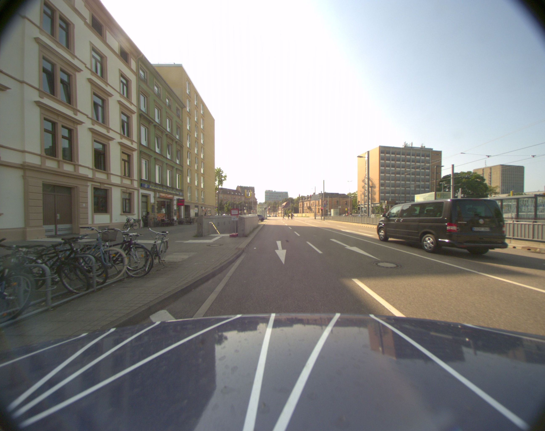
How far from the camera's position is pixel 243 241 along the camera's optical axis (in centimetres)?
1124

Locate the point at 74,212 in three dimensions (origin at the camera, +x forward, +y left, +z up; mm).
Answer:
(12540, 13012, 312)

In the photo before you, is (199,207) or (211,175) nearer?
(199,207)

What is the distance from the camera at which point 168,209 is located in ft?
81.6

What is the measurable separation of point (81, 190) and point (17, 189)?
10.1 feet

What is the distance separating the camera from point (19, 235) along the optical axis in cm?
975

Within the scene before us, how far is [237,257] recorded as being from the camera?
278 inches

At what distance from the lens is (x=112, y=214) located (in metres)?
15.5

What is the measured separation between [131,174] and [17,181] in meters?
8.16

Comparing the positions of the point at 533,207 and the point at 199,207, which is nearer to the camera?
the point at 533,207

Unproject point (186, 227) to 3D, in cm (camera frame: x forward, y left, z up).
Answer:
(2193, 1002, -116)

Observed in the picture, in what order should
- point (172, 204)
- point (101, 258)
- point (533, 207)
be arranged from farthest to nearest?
1. point (172, 204)
2. point (533, 207)
3. point (101, 258)

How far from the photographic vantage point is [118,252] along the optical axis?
4.13m

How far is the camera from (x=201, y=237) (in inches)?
475

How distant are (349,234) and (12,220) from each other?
19.1 meters

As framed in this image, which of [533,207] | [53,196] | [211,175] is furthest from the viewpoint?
[211,175]

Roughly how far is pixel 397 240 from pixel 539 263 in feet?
13.4

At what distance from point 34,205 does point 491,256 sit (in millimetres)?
19579

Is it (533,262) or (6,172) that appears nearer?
(533,262)

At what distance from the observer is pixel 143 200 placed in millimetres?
19611

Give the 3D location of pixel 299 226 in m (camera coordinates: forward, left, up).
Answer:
(23.05, -3.18, -1.05)

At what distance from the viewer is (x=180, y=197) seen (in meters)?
27.0

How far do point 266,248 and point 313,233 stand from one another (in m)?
7.00
